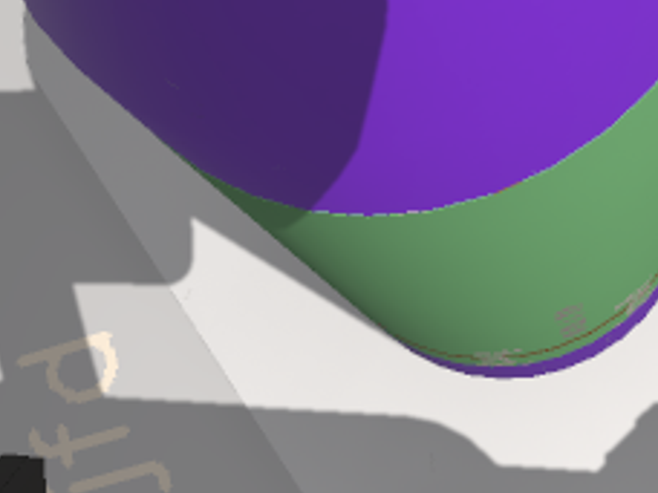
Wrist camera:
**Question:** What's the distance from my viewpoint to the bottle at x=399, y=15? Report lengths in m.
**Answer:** 0.081 metres

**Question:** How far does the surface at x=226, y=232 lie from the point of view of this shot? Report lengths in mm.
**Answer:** 227 millimetres

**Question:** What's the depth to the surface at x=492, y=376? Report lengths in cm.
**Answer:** 20.4 centimetres

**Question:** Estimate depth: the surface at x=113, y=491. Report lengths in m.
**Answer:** 0.221 metres

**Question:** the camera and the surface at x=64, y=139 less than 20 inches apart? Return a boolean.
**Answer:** true

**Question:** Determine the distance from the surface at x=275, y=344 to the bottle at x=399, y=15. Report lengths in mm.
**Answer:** 143 millimetres

